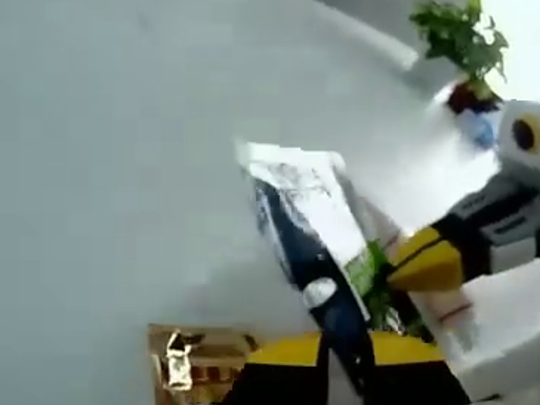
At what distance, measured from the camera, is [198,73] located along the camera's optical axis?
0.303 m

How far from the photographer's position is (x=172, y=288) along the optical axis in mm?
158

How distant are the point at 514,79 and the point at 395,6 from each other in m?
1.118

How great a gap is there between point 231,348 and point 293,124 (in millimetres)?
234

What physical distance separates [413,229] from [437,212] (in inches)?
3.18

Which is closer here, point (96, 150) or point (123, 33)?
point (96, 150)

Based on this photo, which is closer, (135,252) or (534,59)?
(135,252)

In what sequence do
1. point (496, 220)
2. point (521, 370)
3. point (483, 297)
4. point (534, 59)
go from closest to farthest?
1. point (521, 370)
2. point (496, 220)
3. point (483, 297)
4. point (534, 59)

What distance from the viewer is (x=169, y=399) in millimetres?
119

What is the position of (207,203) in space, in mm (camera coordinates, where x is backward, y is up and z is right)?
(-205, -1, -41)

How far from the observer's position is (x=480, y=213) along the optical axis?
187 millimetres

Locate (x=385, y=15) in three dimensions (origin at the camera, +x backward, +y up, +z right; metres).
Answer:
(-2.130, 1.557, 0.880)

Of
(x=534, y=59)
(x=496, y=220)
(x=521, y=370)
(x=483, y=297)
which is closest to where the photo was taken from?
(x=521, y=370)

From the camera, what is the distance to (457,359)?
7.90 inches

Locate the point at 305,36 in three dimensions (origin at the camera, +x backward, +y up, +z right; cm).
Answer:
(-58.2, 34.3, 6.0)

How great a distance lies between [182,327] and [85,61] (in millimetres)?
248

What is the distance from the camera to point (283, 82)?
1.227ft

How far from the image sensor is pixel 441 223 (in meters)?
0.196

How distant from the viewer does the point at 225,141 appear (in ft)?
0.829

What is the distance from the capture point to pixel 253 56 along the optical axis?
387 mm

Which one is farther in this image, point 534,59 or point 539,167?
point 534,59

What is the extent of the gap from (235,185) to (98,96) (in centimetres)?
13.8

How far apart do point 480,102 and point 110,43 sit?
102.2 centimetres
